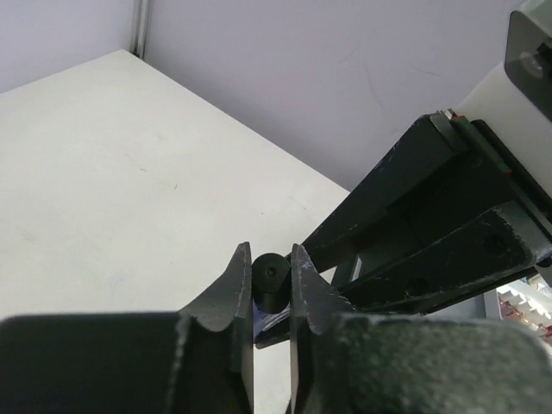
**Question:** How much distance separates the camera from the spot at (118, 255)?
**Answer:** Around 20.3 inches.

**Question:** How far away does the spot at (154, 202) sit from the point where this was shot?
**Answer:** Around 23.5 inches.

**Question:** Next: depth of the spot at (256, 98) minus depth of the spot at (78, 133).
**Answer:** Around 8.2 inches.

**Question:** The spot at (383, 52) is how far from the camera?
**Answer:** Around 26.2 inches.

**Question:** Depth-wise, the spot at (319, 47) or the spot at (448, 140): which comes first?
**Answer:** The spot at (448, 140).

